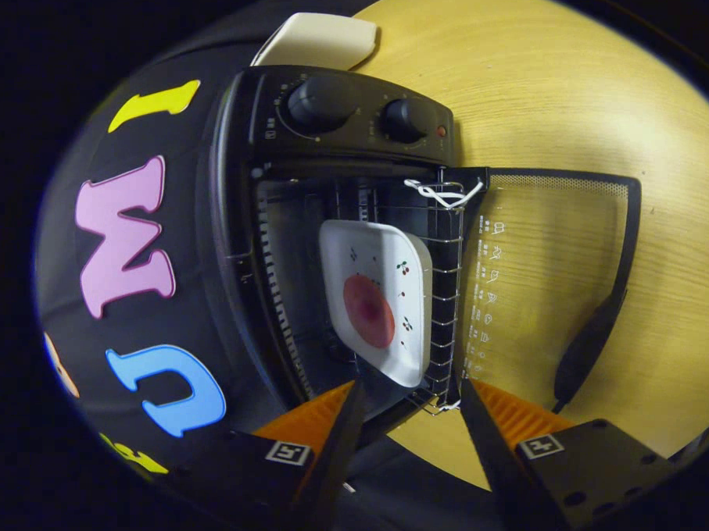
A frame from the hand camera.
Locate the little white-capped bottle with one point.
little white-capped bottle not found
Say the depth of the white square plate. Report lengths in inches.
9.2 inches
